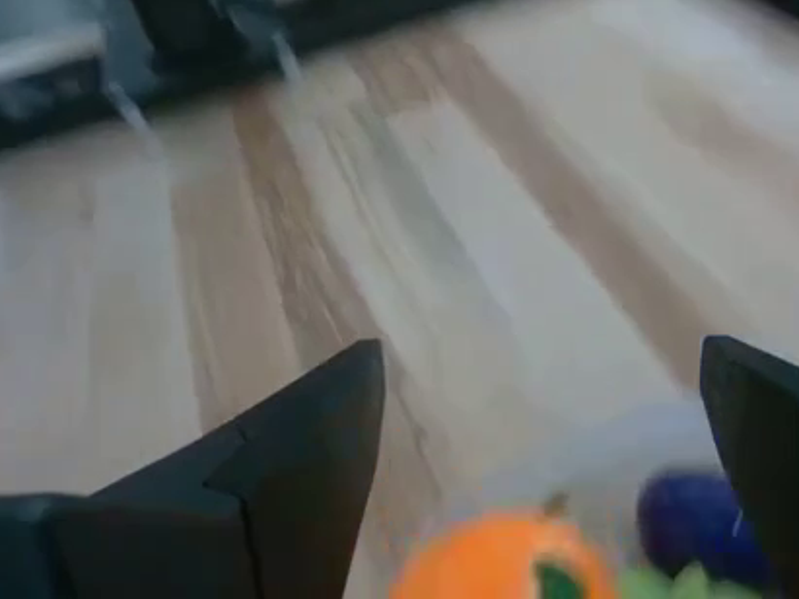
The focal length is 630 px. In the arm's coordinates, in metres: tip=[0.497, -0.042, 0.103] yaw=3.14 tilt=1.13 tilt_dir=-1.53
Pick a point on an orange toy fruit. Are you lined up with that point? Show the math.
Orange toy fruit: at (514, 557)
Going straight down, the gripper lands at: (554, 586)
Gap right in the image: about -0.008 m
Gap up in the image: about -0.019 m, after correcting for the viewing angle (in raw pixels, the point is above the landing spot)
Image right, in the arm's axes = (cos(yaw), sin(yaw)) = (cos(3.14), sin(3.14)) = (-1.000, 0.002)
Image up, in the arm's axes = (-sin(yaw), cos(yaw)) = (-0.002, -1.000)
Move = gap right * image right + gap up * image up = -0.008 * (-1.000, 0.002) + (-0.019) * (-0.002, -1.000) = (0.008, 0.019) m
Goal = tip + move = (0.497, -0.042) + (0.008, 0.019) = (0.505, -0.023) m
Length of the move = sqrt(0.008^2 + 0.019^2) = 0.021 m
Lined up (within 0.02 m)? 0.021 >= 0.02, so no
